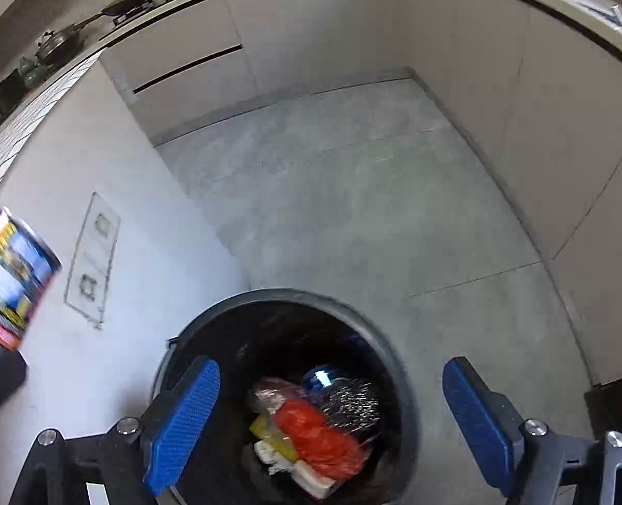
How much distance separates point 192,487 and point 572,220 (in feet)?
3.27

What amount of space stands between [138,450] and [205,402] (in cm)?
3.5

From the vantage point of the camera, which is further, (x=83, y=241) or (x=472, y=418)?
(x=83, y=241)

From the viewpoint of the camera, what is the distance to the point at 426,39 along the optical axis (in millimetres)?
1161

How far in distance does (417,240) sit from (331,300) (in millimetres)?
846

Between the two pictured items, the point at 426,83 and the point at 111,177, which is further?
the point at 426,83

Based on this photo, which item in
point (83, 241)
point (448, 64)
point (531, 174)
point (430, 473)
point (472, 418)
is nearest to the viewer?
point (472, 418)

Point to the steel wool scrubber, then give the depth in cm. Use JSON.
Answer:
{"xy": [350, 406], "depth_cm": 31.7}

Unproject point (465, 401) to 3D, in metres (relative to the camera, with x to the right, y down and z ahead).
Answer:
(0.048, 0.046, 0.083)

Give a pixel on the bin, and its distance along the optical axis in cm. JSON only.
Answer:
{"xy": [375, 335], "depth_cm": 24.5}

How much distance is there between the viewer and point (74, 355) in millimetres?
286

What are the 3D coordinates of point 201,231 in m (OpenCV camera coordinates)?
(-0.282, -0.057, 0.784)

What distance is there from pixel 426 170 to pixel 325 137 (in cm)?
49.4

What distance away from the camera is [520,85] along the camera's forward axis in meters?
0.70

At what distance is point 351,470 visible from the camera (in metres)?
0.27

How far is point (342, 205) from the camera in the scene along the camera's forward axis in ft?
3.86

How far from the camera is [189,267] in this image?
2.219 ft

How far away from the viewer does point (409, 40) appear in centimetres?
133.6

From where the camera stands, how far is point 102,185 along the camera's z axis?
41.4cm
